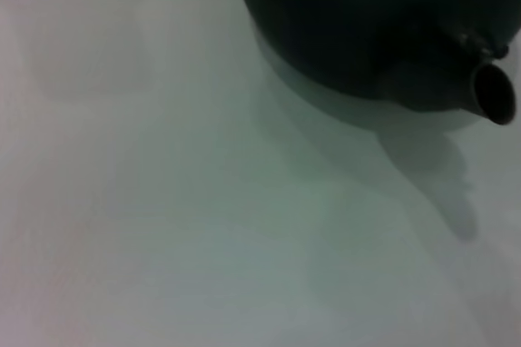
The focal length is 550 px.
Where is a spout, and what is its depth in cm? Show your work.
Position in the image: (492, 94)
Endpoints: (444, 109), (455, 43)
Size in the image = √((455 - 444)² + (109 - 43)²) = 67 px
Physical size ≈ 2.2 cm
Depth = focal length × physical size / size in the image = 550 × 2.2 / 67 = 18.1 cm
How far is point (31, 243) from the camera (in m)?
0.214
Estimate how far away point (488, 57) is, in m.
0.178
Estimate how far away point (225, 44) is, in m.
0.270
